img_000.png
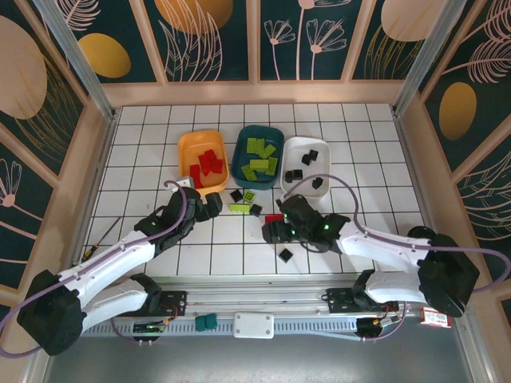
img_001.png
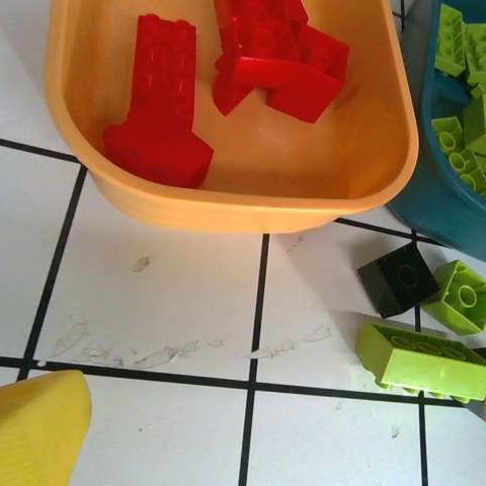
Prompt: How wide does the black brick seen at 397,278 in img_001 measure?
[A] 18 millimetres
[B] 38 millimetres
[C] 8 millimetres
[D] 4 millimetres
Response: B

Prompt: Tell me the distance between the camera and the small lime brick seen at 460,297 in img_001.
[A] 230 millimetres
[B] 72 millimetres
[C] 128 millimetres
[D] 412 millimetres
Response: A

